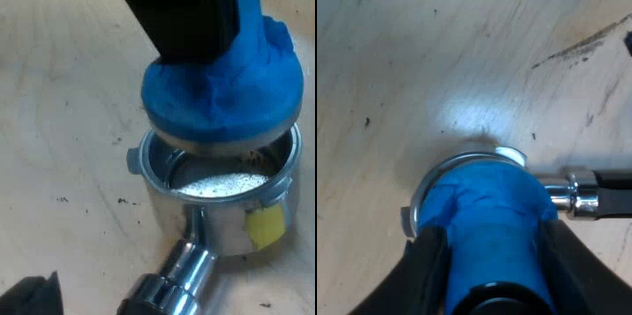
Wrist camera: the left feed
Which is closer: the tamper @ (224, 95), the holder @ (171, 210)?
the tamper
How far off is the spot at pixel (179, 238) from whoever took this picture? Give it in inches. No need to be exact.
8 inches
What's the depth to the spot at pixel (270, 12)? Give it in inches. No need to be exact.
12 inches
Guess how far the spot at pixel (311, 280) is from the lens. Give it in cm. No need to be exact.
20 centimetres
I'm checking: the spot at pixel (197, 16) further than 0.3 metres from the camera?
nope
